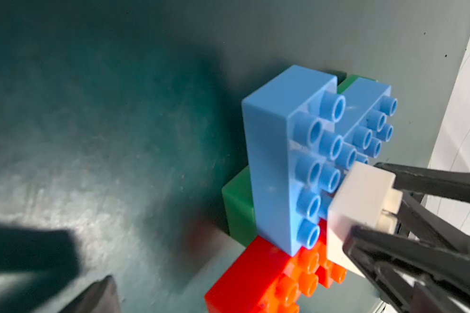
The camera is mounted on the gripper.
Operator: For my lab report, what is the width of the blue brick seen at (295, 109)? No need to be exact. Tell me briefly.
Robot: About 3 cm across.
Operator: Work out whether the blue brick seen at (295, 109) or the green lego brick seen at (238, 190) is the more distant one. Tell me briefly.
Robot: Farther: the green lego brick
